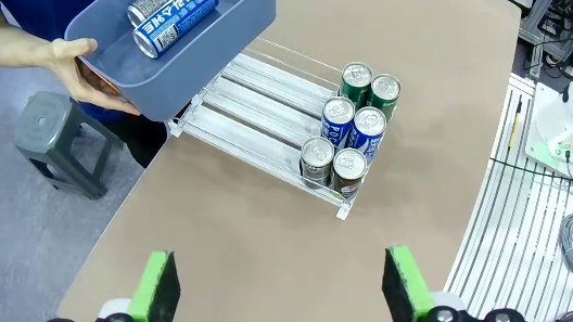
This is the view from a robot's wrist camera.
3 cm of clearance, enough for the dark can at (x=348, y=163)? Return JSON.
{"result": false}
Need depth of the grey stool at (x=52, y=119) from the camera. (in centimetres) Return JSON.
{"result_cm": 133.5}
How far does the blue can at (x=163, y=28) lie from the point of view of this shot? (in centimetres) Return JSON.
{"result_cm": 50.7}
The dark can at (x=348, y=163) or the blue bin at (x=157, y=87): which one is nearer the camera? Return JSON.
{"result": "blue bin"}
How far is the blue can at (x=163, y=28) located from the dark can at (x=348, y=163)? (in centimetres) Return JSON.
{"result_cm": 33.7}
